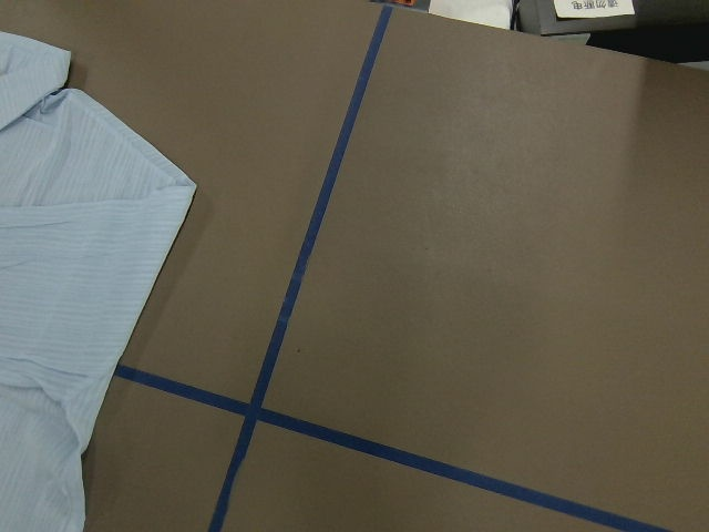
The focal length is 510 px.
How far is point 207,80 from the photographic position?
0.495 metres

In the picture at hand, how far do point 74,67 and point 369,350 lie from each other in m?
0.404

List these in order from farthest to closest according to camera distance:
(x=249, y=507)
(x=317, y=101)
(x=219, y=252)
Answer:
1. (x=317, y=101)
2. (x=219, y=252)
3. (x=249, y=507)

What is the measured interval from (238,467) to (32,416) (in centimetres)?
17.6

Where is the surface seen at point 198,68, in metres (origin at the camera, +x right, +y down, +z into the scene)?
(-0.153, -0.191, 0.499)

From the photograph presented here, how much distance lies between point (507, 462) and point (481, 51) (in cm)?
36.7

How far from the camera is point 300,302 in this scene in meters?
0.435

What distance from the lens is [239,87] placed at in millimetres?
491

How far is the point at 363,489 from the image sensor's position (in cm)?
39.6

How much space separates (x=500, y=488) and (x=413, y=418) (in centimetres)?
8.2

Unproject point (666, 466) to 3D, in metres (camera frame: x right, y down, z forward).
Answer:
(0.236, 0.154, 0.389)

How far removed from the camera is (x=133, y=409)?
16.52 inches

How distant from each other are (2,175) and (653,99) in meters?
0.606

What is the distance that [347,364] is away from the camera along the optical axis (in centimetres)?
42.0

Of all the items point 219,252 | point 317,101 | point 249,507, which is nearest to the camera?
point 249,507

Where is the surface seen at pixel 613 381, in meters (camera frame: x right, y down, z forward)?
(0.204, 0.093, 0.406)

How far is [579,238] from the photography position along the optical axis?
1.432 feet

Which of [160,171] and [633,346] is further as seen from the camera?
[160,171]

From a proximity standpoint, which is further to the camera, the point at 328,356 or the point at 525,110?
the point at 525,110

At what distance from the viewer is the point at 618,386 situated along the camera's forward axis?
15.95 inches

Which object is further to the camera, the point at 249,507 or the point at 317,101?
the point at 317,101

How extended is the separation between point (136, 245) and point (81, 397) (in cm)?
13.3

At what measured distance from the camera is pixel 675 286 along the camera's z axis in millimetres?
422
